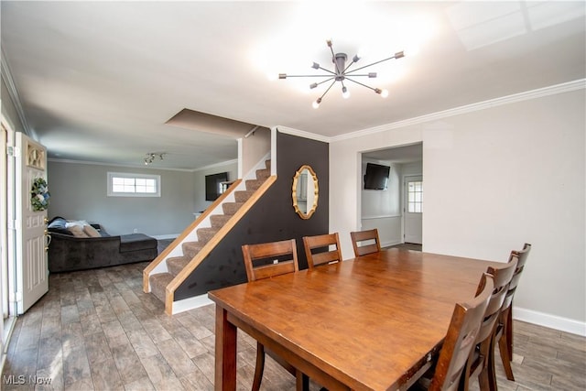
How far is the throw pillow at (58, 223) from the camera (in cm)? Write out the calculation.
Edge pixels: (48, 223), (66, 223)
Physical size ~ 35.5 cm
Size in the image = 66 - 48 = 18 px
Focal length ~ 270 px
Depth = focal length * physical size / size in the image = 270 * 35.5 / 18 = 532.5 cm
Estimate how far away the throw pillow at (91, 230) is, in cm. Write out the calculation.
Edge pixels: (85, 225), (99, 237)
Physical size ~ 37.1 cm
Size in the image = sqrt((99 - 85)**2 + (237 - 225)**2) = 18 px
Depth = focal length * physical size / size in the image = 270 * 37.1 / 18 = 556.5 cm
